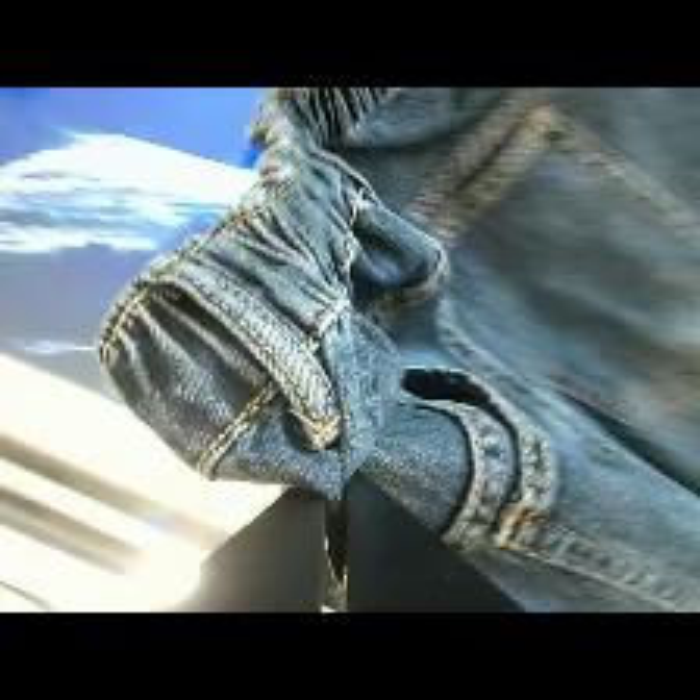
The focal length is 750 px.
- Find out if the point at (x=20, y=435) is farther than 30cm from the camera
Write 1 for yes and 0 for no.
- 1
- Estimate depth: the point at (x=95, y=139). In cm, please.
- Depth: 37.1cm.
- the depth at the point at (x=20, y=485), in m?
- Estimated at 0.395m.
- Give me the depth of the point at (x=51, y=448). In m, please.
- It's roughly 0.394m from the lens.
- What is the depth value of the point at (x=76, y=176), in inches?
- 14.7in.
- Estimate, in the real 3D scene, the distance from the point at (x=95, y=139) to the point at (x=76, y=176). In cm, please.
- My estimate is 2.1cm.
